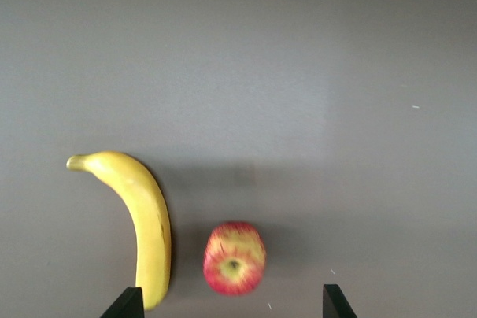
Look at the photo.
- Would you agree or disagree that, from the camera's view, the banana is not on the gripper's left?
- Disagree
- To put the apple on the opposite side of the banana in the camera's view, should it be moved left or right?
- Left
